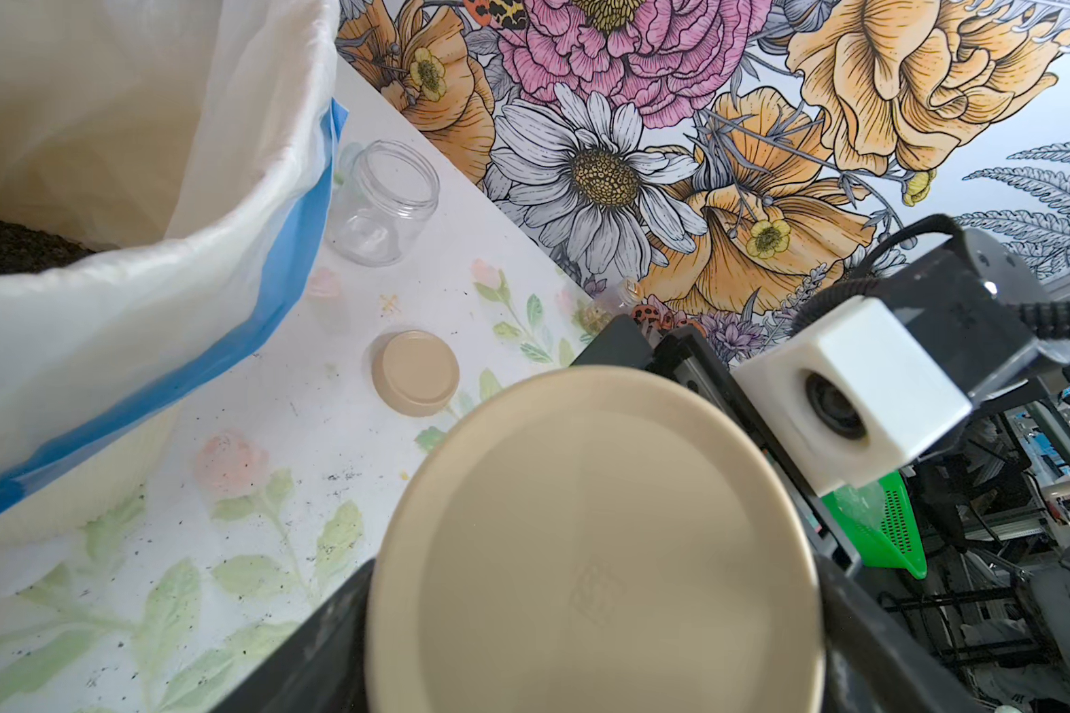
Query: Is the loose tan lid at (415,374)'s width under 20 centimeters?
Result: yep
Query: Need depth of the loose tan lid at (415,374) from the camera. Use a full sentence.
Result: Seen from the camera, the loose tan lid at (415,374) lies at a depth of 458 millimeters.
